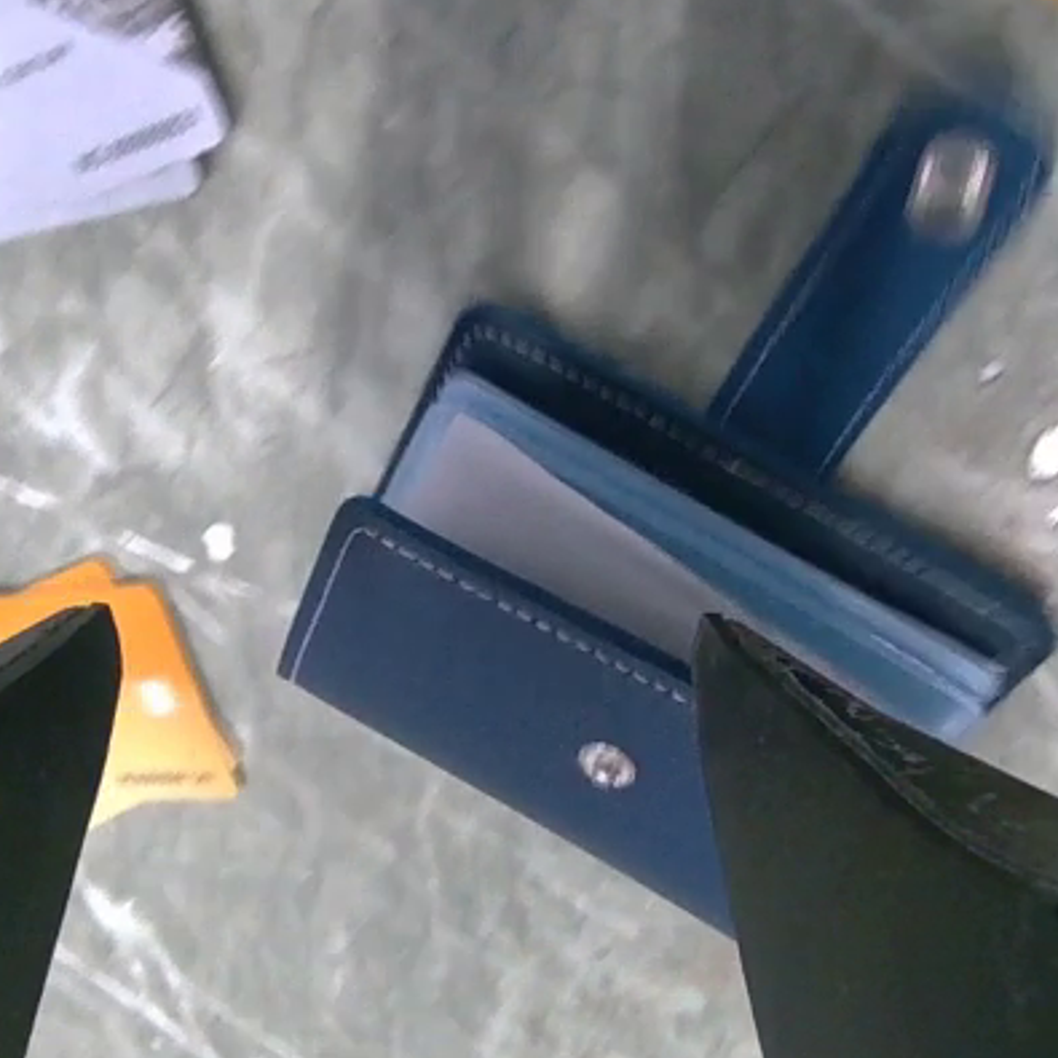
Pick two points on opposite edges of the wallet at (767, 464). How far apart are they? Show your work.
Physical size ≈ 13.1 cm
Edge pixels: (540, 823), (995, 106)
Apparent size = √((995 - 540)² + (823 - 106)²) = 849 px
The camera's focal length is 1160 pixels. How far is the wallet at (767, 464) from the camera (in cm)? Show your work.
Distance from the camera = focal length × physical size / apparent size = 1160 × 13.1 / 849 = 17.9 cm
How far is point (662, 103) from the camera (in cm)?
16.1
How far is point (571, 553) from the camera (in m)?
0.18
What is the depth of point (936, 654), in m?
0.17
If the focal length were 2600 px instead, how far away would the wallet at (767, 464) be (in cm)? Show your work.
Distance from the camera = focal length × physical size / apparent size = 2600 × 13.1 / 849 = 40.1 cm
